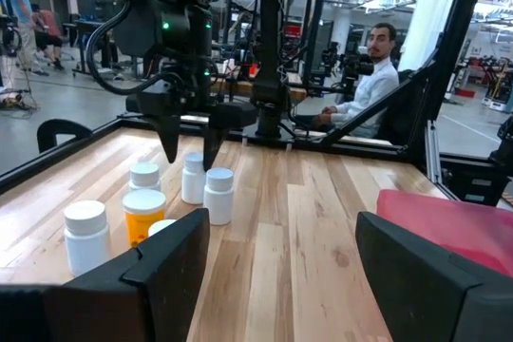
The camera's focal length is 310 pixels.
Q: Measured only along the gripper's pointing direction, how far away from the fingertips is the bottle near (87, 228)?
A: The fingertips would draw even with the bottle near (87, 228) after a forward move of 157 mm.
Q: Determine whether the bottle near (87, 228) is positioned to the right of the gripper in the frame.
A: no
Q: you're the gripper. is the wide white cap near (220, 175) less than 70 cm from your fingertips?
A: yes
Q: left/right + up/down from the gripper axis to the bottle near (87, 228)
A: The in-plane displacement from the gripper axis to the bottle near (87, 228) amounts to 173 mm left and 92 mm down.
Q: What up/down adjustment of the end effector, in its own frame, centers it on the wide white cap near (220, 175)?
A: The up/down offset of the wide white cap near (220, 175) from the tool axis, in the tool frame, is 86 mm down.
